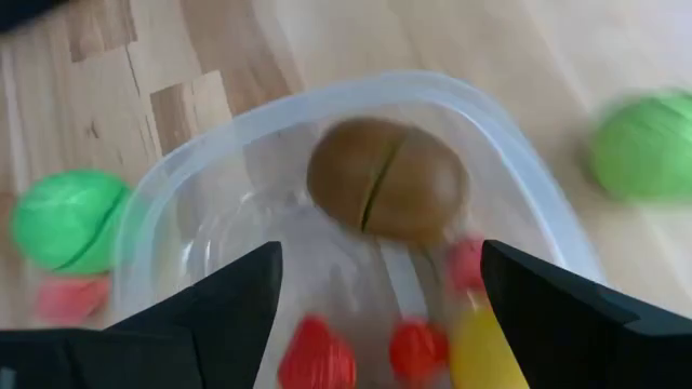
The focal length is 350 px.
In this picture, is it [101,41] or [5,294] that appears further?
[101,41]

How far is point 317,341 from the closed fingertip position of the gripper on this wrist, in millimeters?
50

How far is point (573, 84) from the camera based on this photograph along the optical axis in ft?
0.61

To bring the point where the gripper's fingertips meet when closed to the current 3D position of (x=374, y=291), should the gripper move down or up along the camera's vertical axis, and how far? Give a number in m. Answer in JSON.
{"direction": "down", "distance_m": 0.027}

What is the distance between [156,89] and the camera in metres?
0.21

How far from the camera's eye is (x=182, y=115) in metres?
0.20

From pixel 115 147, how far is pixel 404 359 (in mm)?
193

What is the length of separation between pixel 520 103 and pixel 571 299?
14.6 centimetres

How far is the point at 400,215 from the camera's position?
135 millimetres

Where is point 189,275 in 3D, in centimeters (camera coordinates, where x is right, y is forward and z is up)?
(-8.3, 17.9, -4.0)

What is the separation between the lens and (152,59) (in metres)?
0.21

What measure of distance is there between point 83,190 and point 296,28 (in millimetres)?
142

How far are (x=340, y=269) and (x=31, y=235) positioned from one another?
0.13m

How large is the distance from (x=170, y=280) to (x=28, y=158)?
119 mm

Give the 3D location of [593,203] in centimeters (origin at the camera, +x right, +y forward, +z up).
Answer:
(11.8, 17.1, -0.3)

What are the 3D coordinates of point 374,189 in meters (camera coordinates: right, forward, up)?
(0.008, 0.135, 0.003)

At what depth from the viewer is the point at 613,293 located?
0.230ft

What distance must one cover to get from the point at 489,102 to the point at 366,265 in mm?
109

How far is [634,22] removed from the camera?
19.4 cm

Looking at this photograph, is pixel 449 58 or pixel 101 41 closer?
pixel 449 58

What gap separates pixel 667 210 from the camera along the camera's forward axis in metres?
0.17

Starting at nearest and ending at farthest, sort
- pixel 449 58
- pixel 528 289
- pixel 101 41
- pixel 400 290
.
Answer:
pixel 528 289, pixel 400 290, pixel 449 58, pixel 101 41

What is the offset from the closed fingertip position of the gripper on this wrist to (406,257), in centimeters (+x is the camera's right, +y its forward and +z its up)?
(1.6, 6.3, -1.1)

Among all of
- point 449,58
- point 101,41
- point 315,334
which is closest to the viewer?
point 315,334

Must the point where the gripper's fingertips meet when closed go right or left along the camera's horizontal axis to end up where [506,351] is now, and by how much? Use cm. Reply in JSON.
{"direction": "right", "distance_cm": 4.1}

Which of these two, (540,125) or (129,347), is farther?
(540,125)

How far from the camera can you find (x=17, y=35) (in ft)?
0.74
